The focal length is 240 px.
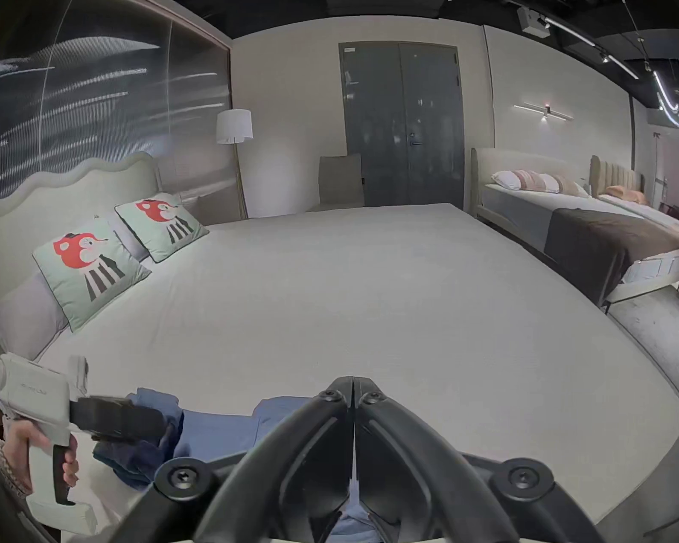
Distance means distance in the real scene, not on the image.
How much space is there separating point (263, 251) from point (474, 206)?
278.2cm

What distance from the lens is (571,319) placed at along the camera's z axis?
0.34 m

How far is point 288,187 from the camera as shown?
2865 millimetres

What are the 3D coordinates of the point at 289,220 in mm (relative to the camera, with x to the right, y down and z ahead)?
(-266, -270, 1265)

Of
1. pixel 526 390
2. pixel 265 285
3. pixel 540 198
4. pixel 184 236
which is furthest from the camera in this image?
pixel 540 198

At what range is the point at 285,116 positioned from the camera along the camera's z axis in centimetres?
249.9

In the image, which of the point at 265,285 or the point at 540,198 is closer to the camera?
the point at 265,285

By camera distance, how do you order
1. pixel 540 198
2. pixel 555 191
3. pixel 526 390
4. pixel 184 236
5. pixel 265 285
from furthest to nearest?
pixel 555 191
pixel 540 198
pixel 184 236
pixel 265 285
pixel 526 390

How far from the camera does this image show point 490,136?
2369 millimetres

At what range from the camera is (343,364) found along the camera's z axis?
14.00 inches

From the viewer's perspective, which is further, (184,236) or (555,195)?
(555,195)

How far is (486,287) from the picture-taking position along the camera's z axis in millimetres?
494

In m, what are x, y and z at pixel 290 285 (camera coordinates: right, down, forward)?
(-0.124, 0.034, 0.603)

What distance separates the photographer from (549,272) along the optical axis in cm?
50.8

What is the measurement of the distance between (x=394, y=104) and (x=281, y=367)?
3.01 metres

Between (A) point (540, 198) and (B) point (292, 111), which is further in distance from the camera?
(B) point (292, 111)

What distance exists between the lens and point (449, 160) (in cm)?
259.8

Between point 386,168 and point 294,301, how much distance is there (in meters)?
2.64

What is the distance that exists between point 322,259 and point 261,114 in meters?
2.75

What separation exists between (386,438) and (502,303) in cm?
48.8

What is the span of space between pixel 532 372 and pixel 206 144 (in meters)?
2.86

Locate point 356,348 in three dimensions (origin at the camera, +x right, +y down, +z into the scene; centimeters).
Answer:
(2.7, 12.6, 38.4)

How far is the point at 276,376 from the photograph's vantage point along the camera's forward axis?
0.34m
